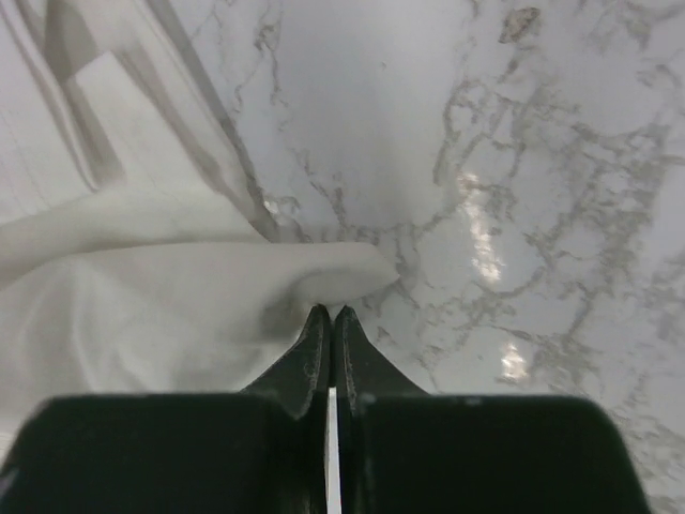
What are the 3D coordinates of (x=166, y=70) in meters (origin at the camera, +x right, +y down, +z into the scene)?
(-0.058, -0.063, 0.138)

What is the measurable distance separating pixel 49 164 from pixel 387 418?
146mm

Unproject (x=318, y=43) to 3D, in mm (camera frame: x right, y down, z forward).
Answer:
(-7, -70, 135)

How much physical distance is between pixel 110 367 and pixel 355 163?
0.109m

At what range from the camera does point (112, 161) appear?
137 mm

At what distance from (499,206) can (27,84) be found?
6.14 inches

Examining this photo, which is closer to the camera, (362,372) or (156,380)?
(362,372)

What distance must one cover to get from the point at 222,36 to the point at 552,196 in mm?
122

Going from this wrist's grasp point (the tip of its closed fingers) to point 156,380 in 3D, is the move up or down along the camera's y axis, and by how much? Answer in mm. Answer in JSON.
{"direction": "down", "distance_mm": 21}

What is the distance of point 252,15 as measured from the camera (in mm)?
135

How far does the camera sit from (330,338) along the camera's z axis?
11.3 centimetres

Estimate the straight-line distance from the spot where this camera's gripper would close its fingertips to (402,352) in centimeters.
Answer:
3.0

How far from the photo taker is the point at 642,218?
13.5 cm

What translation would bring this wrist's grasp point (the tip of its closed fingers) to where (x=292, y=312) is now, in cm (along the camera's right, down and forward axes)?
(-1.5, -0.1, 0.0)

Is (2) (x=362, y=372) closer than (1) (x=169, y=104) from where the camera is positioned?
Yes

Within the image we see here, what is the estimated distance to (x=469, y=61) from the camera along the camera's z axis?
0.131m

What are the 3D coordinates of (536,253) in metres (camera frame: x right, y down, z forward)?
(0.067, -0.002, 0.142)

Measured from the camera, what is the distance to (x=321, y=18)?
13.3cm

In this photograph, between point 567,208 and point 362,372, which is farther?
point 567,208

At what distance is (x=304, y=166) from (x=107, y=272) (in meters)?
0.077

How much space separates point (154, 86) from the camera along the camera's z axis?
0.139 meters

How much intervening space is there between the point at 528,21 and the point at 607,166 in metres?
0.052

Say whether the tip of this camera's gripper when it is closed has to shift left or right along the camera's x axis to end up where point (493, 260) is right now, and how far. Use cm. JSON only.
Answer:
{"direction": "right", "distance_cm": 5.5}

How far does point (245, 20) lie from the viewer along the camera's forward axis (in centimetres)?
13.6

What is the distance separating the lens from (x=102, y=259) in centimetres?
14.4
